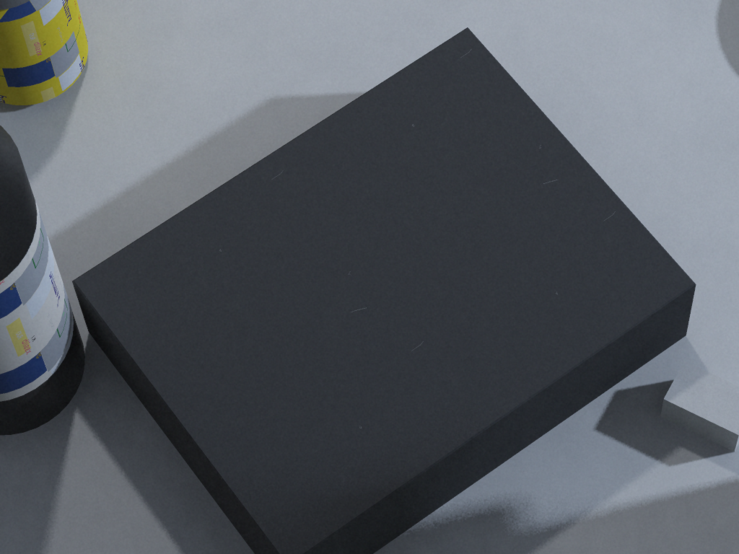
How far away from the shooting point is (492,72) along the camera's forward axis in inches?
46.89

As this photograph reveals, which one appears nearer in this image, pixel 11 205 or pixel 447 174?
pixel 11 205

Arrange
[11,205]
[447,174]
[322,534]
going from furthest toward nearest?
[447,174] > [322,534] > [11,205]

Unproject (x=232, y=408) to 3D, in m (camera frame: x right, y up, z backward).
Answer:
(-0.063, -0.060, -1.116)

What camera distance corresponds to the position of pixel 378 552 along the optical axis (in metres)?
1.144

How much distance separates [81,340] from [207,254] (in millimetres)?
87

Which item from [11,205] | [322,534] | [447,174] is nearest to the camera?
[11,205]

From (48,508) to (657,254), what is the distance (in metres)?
0.313

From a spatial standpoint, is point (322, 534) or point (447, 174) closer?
point (322, 534)

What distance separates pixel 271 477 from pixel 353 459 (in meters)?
0.038

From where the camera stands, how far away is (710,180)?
4.022 feet

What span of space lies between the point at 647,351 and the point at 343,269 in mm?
153

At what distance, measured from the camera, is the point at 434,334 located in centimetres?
112.9

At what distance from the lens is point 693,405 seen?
114.9 cm

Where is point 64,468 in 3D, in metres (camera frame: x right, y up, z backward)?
(-0.147, -0.092, -1.168)

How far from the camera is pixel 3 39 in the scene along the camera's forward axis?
3.921 feet

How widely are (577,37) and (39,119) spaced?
0.927 feet

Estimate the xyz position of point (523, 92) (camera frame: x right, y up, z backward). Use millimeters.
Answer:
(75, 90, -1185)

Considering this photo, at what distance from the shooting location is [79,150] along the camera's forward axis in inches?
49.07

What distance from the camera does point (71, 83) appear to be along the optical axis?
125.5 cm

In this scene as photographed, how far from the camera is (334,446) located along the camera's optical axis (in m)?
1.106

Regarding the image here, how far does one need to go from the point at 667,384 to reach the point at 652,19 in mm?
208

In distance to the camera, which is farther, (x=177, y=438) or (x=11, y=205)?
(x=177, y=438)
